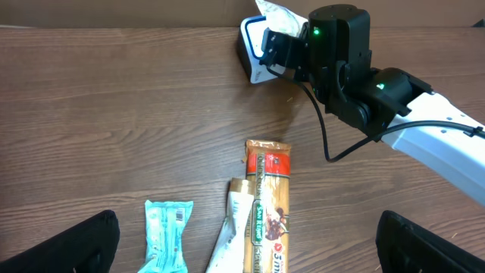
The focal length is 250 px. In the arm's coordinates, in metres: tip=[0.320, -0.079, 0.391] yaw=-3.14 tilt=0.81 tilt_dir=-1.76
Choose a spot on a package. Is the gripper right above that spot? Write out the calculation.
Package: pixel (268, 152)
Where the gripper would land: (201, 223)
Offset right in the picture ≈ 0.128 m
Offset up in the picture ≈ 0.140 m
Picture right, in the arm's axes = (cos(yaw), sin(yaw)) = (cos(-3.14), sin(-3.14)) = (-1.000, -0.002)
Picture up, in the arm's axes = (-sin(yaw), cos(yaw)) = (0.002, -1.000)
Move = offset right × picture right + offset up × picture up = 0.128 × (-1.000, -0.002) + 0.140 × (0.002, -1.000) = (-0.128, -0.140) m
Target = tip + move = (0.320, -0.079) + (-0.128, -0.140) = (0.192, -0.219) m
Length of the move = √((-0.128)² + (-0.140)²) = 0.190 m
Lined up (within 0.02 m)? 0.190 ≥ 0.02, so no
